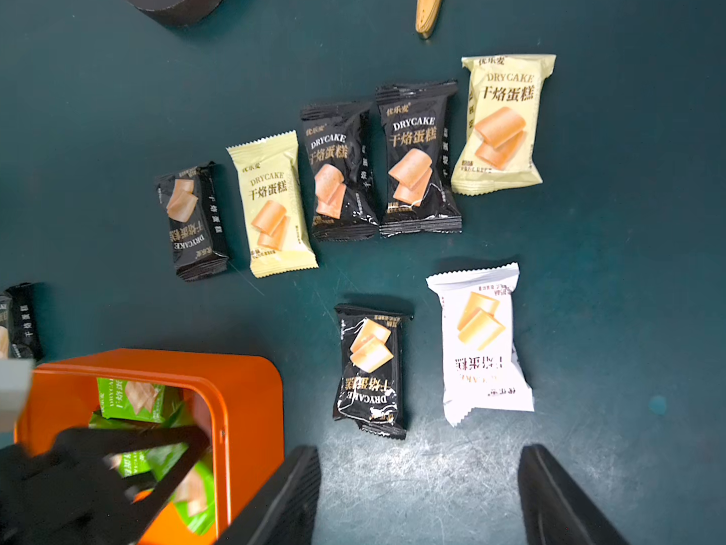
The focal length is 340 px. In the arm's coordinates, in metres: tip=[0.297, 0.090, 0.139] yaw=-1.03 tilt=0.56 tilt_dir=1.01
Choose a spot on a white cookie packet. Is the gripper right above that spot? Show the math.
White cookie packet: pixel (485, 381)
Where the gripper would land: (455, 375)
Offset right in the image ≈ 0.019 m
Offset up in the image ≈ -0.002 m
Image right, in the arm's axes = (cos(yaw), sin(yaw)) = (cos(-1.03), sin(-1.03)) = (0.515, -0.857)
Image up, in the arm's axes = (-sin(yaw), cos(yaw)) = (0.857, 0.515)
Move = offset right * image right + offset up * image up = 0.019 * (0.515, -0.857) + (-0.002) * (0.857, 0.515) = (0.008, -0.017) m
New position = tip + move = (0.297, 0.090) + (0.008, -0.017) = (0.305, 0.073) m
Length of the move = sqrt(0.008^2 + (-0.017)^2) = 0.019 m
Lined up (within 0.02 m)? 0.019 < 0.02, so yes
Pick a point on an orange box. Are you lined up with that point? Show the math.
Orange box: pixel (236, 383)
Where the gripper would land: (455, 375)
Offset right in the image ≈ -0.142 m
Offset up in the image ≈ -0.009 m
Image right, in the arm's axes = (cos(yaw), sin(yaw)) = (cos(-1.03), sin(-1.03)) = (0.515, -0.857)
Image up, in the arm's axes = (-sin(yaw), cos(yaw)) = (0.857, 0.515)
Move = offset right * image right + offset up * image up = -0.142 * (0.515, -0.857) + (-0.009) * (0.857, 0.515) = (-0.081, 0.117) m
New position = tip + move = (0.297, 0.090) + (-0.081, 0.117) = (0.216, 0.207) m
Length of the move = sqrt((-0.081)^2 + 0.117^2) = 0.142 m
Lined up (within 0.02 m)? 0.142 >= 0.02, so no
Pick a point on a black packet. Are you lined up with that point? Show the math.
Black packet: pixel (412, 106)
Where the gripper would land: (455, 375)
Offset right in the image ≈ -0.027 m
Offset up in the image ≈ 0.159 m
Image right, in the arm's axes = (cos(yaw), sin(yaw)) = (cos(-1.03), sin(-1.03)) = (0.515, -0.857)
Image up, in the arm's axes = (-sin(yaw), cos(yaw)) = (0.857, 0.515)
Move = offset right * image right + offset up * image up = -0.027 * (0.515, -0.857) + 0.159 * (0.857, 0.515) = (0.122, 0.105) m
New position = tip + move = (0.297, 0.090) + (0.122, 0.105) = (0.419, 0.195) m
Length of the move = sqrt(0.122^2 + 0.105^2) = 0.161 m
Lined up (within 0.02 m)? 0.161 >= 0.02, so no
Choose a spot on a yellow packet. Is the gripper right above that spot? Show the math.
Yellow packet: pixel (266, 160)
Where the gripper would land: (455, 375)
Offset right in the image ≈ -0.138 m
Offset up in the image ≈ 0.137 m
Image right, in the arm's axes = (cos(yaw), sin(yaw)) = (cos(-1.03), sin(-1.03)) = (0.515, -0.857)
Image up, in the arm's axes = (-sin(yaw), cos(yaw)) = (0.857, 0.515)
Move = offset right * image right + offset up * image up = -0.138 * (0.515, -0.857) + 0.137 * (0.857, 0.515) = (0.046, 0.189) m
New position = tip + move = (0.297, 0.090) + (0.046, 0.189) = (0.343, 0.279) m
Length of the move = sqrt(0.046^2 + 0.189^2) = 0.195 m
Lined up (within 0.02 m)? 0.195 >= 0.02, so no
